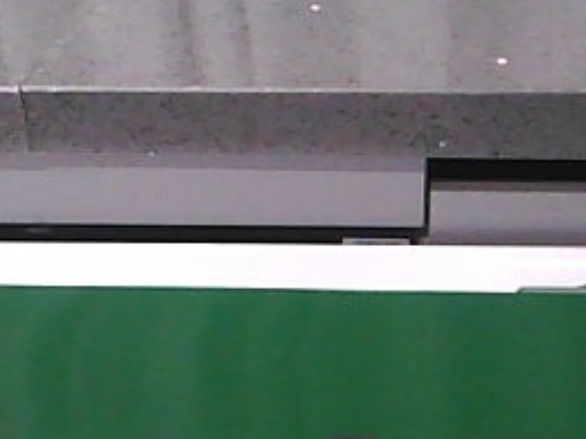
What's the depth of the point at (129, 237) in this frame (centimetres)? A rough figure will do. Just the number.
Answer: 65
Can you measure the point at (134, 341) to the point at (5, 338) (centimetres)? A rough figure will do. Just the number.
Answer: 5
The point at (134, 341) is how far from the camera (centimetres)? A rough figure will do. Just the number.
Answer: 41
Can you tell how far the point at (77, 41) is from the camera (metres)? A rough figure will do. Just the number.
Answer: 0.67
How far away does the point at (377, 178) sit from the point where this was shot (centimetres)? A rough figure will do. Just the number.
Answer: 61
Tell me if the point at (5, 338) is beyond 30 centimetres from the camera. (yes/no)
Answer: Yes
